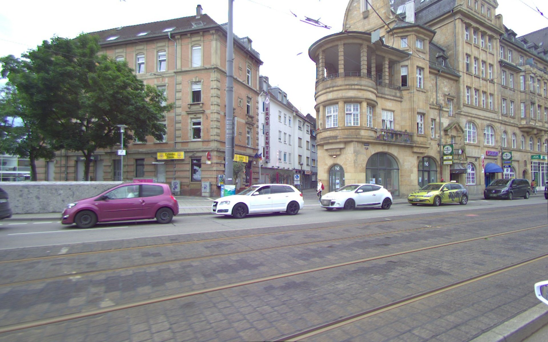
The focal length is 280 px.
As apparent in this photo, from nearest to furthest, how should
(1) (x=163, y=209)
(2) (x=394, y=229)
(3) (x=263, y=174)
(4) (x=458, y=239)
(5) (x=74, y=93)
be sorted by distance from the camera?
1. (4) (x=458, y=239)
2. (2) (x=394, y=229)
3. (1) (x=163, y=209)
4. (5) (x=74, y=93)
5. (3) (x=263, y=174)

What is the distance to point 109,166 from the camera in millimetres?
29944

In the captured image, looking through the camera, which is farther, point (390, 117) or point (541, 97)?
point (541, 97)

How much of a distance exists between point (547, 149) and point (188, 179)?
172 ft

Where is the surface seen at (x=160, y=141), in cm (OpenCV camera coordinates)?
(-1177, -308, 2854)

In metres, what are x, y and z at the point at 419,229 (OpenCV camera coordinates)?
(3.85, 1.47, 7.56)

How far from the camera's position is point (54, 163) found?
31619 millimetres

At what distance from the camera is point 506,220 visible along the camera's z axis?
30.5ft

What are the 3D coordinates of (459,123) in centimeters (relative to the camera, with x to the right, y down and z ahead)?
(1972, -508, 3016)

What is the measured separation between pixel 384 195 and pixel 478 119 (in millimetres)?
24951

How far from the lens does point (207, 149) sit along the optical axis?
88.2ft

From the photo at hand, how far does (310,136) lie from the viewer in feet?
182

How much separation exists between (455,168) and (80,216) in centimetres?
3068

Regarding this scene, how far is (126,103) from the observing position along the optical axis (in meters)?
19.5

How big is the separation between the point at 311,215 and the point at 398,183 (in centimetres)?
1576

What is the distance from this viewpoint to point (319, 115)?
75.3 feet

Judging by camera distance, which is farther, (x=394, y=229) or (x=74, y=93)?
(x=74, y=93)

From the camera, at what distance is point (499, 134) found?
35.4 meters

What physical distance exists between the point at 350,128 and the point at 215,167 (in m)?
13.0

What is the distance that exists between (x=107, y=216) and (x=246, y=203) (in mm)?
4978

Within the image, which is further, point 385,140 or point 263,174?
point 263,174

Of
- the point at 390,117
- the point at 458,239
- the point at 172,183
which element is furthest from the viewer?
the point at 172,183

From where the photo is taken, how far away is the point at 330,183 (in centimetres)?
2328
